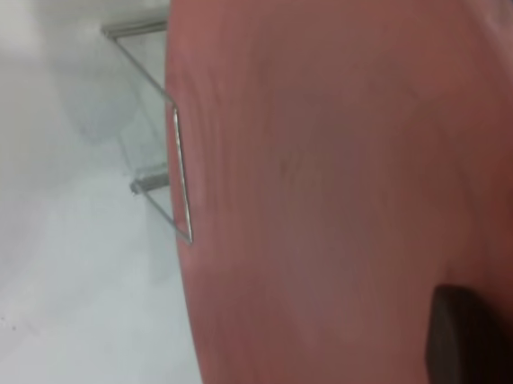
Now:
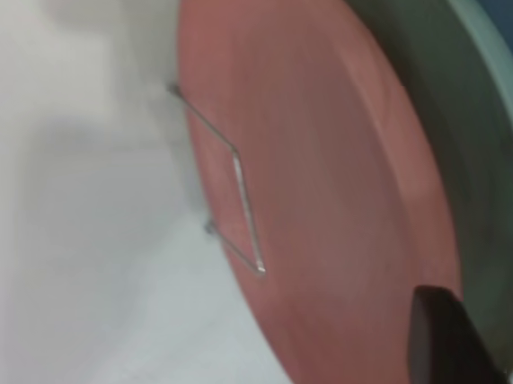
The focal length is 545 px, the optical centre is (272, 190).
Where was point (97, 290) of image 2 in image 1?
out of view
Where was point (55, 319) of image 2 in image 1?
out of view
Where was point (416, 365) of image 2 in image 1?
on the gripper
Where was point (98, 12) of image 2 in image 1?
out of view
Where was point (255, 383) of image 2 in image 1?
[151, 349]
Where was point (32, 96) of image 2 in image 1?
out of view
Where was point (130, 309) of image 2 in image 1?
[23, 255]
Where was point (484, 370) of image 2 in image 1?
on the gripper
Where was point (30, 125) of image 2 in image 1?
out of view
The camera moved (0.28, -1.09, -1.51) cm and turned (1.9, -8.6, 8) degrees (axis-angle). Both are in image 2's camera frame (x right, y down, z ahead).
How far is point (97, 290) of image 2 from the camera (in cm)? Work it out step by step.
Same point in image 1: out of view, so can't triangulate
Depth by eye ≈ 32.1 cm
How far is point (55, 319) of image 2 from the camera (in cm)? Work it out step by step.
Same point in image 1: out of view, so can't triangulate
Depth by eye ≈ 31.7 cm
